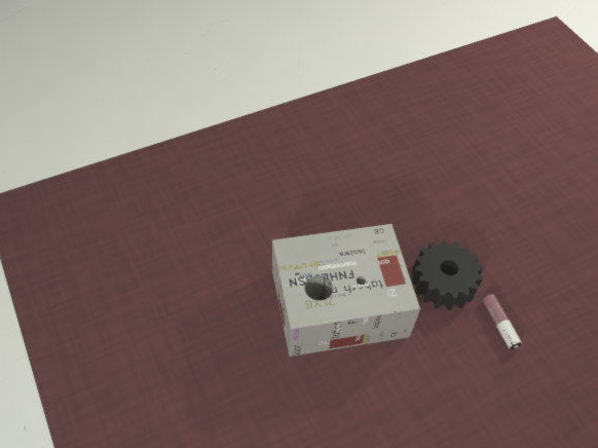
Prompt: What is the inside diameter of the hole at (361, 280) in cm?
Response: 0.7 cm

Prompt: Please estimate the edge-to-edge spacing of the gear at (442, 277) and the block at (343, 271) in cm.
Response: 1.5 cm

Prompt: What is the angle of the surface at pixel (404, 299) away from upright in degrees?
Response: 90 deg

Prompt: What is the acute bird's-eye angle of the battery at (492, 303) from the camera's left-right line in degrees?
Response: 72 deg

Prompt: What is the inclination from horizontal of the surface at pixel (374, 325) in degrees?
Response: 90 deg

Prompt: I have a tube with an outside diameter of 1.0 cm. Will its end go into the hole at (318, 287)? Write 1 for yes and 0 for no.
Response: 1

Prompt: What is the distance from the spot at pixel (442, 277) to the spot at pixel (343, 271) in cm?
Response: 8.3 cm

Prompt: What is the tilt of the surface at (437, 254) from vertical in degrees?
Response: 90 deg

